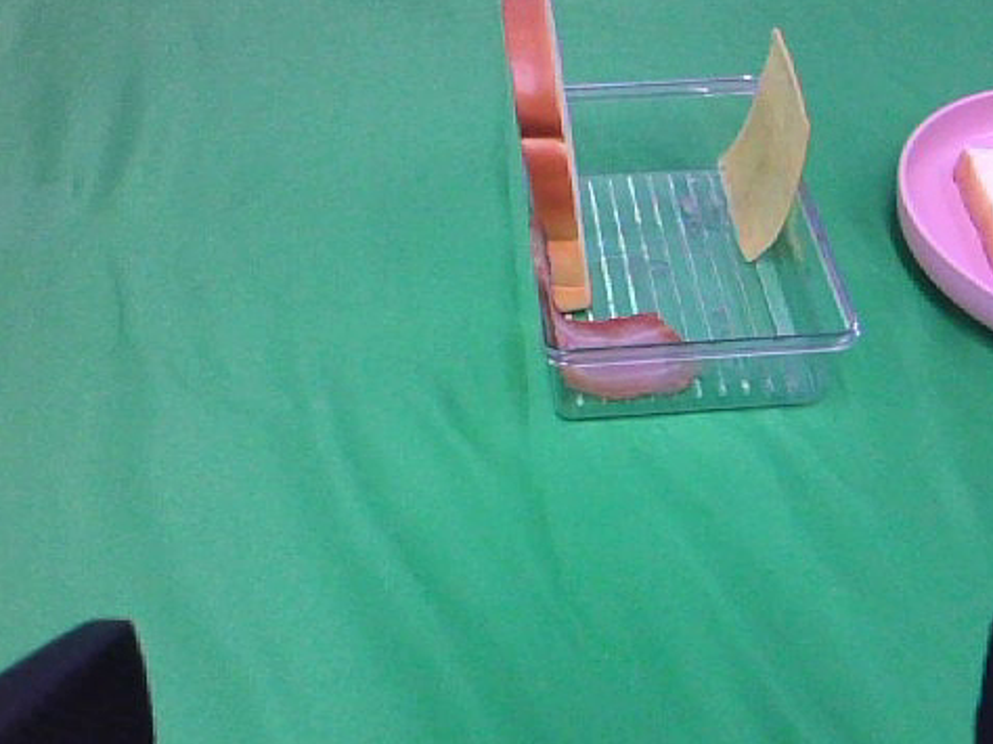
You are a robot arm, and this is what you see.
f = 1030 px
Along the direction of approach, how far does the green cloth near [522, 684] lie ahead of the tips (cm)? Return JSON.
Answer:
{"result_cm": 21.8}
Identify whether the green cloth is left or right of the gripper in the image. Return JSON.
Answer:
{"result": "left"}
